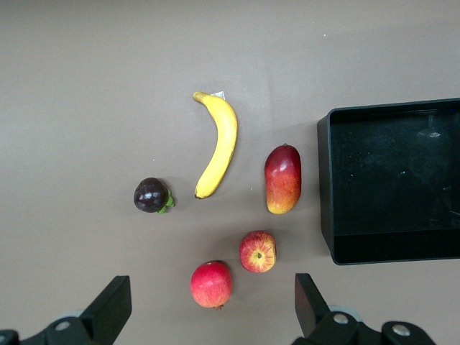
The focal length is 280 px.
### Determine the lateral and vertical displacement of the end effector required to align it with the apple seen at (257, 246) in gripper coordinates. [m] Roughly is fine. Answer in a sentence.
To center the apple seen at (257, 246) on the tool axis, the gripper moves 0.05 m right and 0.09 m down.

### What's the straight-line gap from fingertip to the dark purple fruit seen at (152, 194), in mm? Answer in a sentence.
Right now, the dark purple fruit seen at (152, 194) is 337 mm from the gripper tips.

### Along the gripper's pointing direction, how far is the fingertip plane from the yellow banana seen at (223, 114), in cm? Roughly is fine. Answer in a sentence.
The gripper's remaining advance to be level with the yellow banana seen at (223, 114) is 32 cm.

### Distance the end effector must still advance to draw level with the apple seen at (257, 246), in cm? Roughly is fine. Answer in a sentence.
Projected onto the approach axis, the distance from the fingertips to the apple seen at (257, 246) comes to 30 cm.

